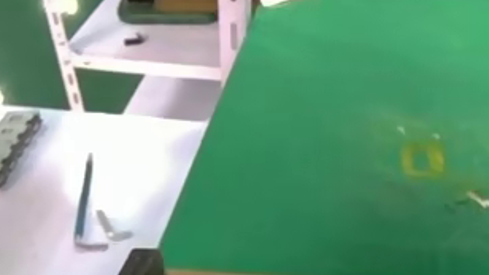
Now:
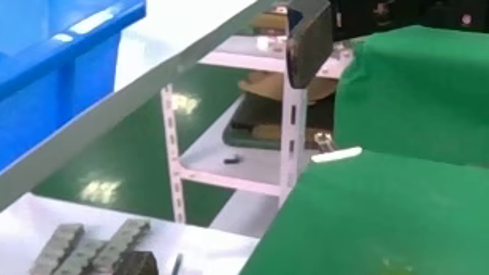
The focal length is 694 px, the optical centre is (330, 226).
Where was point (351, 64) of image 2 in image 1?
out of view
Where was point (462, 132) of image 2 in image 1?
out of view
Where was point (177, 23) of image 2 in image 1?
out of view
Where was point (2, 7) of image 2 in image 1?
out of view
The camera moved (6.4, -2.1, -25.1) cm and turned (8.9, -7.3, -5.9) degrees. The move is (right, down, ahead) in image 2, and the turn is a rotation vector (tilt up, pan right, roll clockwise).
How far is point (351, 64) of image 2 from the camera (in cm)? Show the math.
Match in image 1: out of view, so can't triangulate
Estimated depth ≈ 145.5 cm
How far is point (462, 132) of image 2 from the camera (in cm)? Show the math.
Match in image 1: out of view, so can't triangulate
Estimated depth ≈ 144.6 cm
